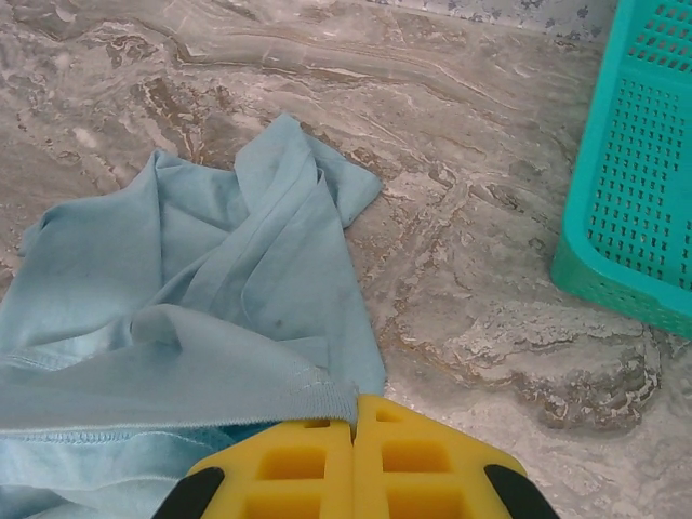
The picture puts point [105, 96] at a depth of 17 in.
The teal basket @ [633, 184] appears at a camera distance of 16 in.
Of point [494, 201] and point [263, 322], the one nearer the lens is point [263, 322].
